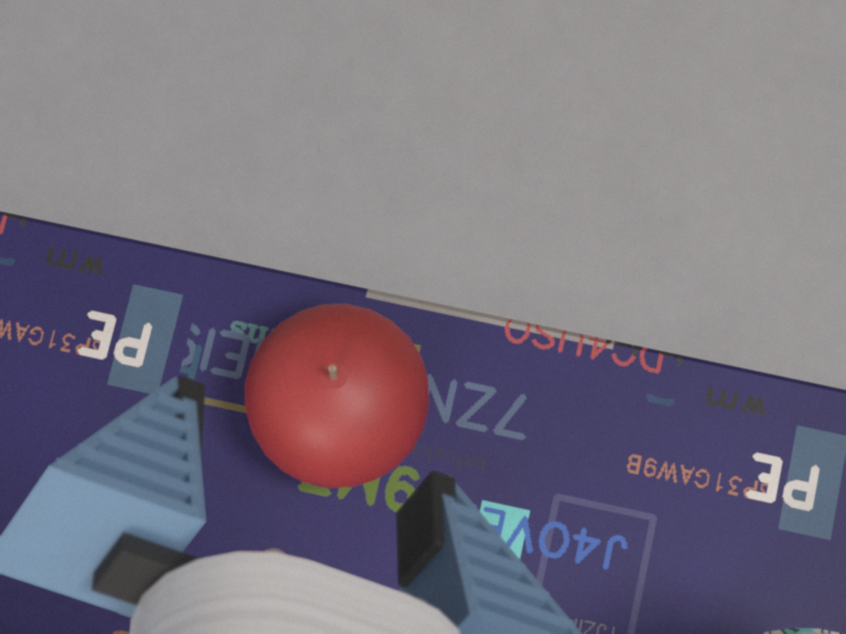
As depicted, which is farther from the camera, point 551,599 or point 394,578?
point 394,578

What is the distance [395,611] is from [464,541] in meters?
0.055

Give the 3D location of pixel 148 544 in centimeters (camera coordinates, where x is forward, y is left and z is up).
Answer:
(47.0, 5.7, -4.7)

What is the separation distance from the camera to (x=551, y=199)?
1787mm

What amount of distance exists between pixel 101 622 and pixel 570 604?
0.524ft

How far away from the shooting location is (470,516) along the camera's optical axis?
1.722ft

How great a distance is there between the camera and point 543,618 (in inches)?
19.89

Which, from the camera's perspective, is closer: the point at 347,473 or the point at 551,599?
the point at 551,599

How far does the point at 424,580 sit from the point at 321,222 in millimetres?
1274

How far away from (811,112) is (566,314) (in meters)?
0.258

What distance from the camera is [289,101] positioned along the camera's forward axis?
71.20 inches

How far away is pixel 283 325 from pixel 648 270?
1.044 m

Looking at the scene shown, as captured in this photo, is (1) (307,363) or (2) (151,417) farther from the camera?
(1) (307,363)

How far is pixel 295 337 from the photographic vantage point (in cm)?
74.4

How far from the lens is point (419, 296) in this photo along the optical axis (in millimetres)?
1767

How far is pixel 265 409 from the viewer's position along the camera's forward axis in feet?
2.435

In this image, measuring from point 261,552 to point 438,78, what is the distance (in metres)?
1.373

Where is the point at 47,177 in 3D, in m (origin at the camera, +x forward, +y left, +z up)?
(1.793, 0.297, 0.111)

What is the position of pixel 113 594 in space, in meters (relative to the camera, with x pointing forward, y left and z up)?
(0.474, 0.065, -0.058)

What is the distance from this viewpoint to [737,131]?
5.908 ft

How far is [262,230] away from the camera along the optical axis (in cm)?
178.1
